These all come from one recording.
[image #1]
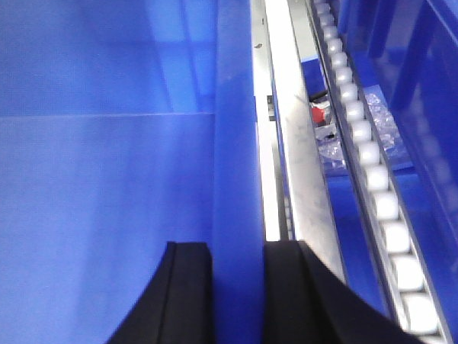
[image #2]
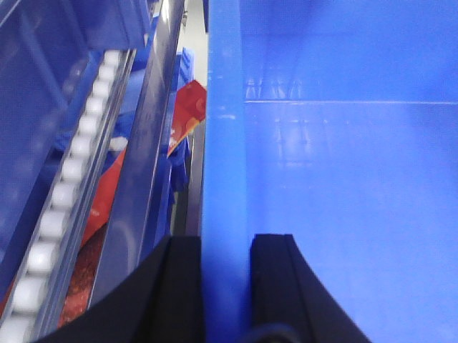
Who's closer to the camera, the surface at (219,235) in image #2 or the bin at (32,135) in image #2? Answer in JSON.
{"estimate": "surface at (219,235) in image #2"}
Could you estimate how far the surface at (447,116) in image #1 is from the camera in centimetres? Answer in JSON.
{"estimate_cm": 29.7}
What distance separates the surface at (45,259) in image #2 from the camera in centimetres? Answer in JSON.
{"estimate_cm": 34.6}
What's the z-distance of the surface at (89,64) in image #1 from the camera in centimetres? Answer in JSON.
{"estimate_cm": 28.6}
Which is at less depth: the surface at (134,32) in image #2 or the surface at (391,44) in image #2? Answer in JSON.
{"estimate": "surface at (391,44) in image #2"}
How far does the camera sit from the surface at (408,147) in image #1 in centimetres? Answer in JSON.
{"estimate_cm": 35.5}
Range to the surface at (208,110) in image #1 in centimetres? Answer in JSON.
{"estimate_cm": 34.1}
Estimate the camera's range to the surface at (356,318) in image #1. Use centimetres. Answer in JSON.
{"estimate_cm": 7.3}
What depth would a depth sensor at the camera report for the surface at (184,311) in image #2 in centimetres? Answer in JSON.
{"estimate_cm": 7.9}
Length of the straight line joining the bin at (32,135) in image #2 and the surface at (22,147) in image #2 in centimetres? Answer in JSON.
{"estimate_cm": 2.1}
